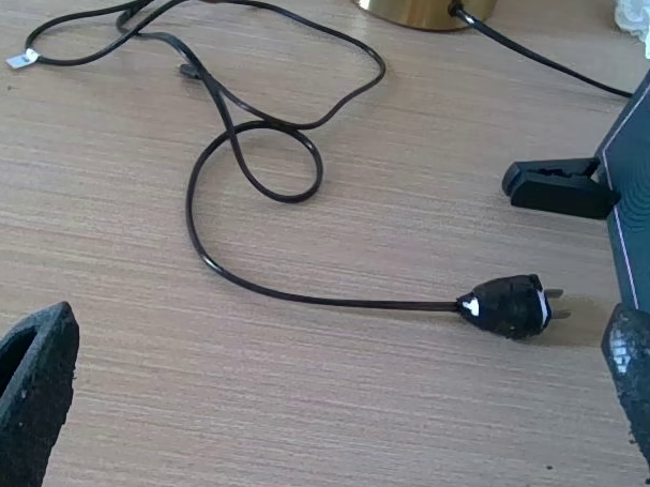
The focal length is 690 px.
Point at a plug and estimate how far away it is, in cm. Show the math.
Pixel: (505, 305)
Opposite edges: (502, 278), (522, 338)
Size in pixels = √((522 - 502)² + (338 - 278)²) = 63 px
Real size ≈ 3.4 cm
Distance = focal length × real size / size in pixels = 690 × 3.4 / 63 = 37.2 cm
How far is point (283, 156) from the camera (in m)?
0.422
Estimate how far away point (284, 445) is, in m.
0.321
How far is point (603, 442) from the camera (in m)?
0.344
